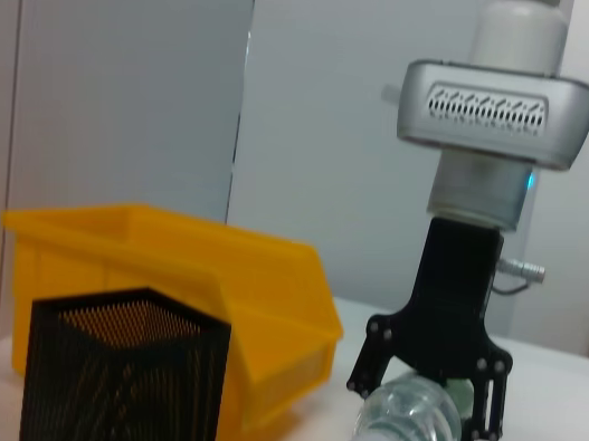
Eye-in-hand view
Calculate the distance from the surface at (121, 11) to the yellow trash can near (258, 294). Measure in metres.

0.309 m

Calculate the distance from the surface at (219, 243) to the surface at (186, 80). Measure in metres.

0.296 m

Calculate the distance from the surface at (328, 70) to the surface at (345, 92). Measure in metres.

0.036 m

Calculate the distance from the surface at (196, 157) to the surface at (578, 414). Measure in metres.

0.494 m

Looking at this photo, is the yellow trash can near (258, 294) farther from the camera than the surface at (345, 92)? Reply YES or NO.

NO

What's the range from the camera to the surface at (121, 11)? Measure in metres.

0.643 m

